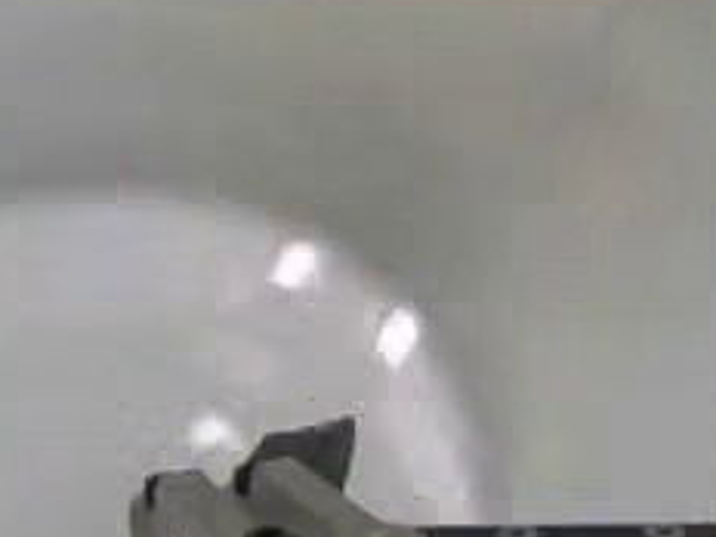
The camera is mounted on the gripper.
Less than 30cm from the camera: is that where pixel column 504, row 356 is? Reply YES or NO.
NO
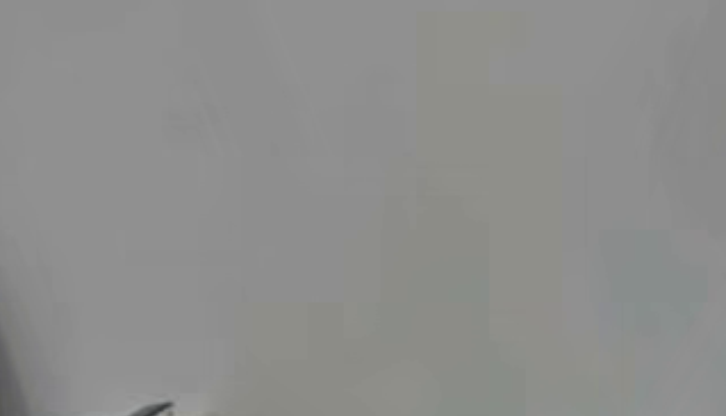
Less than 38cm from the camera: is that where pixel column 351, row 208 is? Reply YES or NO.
NO
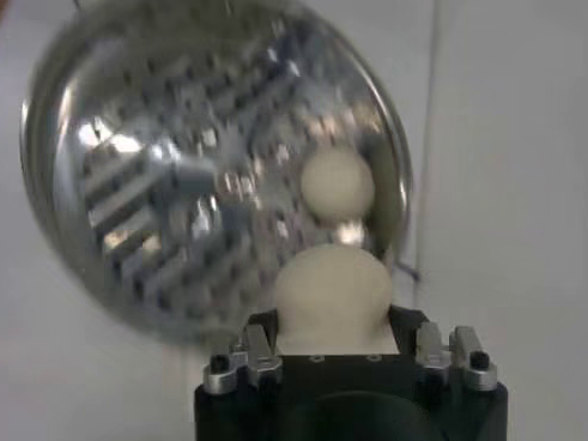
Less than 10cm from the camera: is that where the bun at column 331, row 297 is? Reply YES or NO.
NO
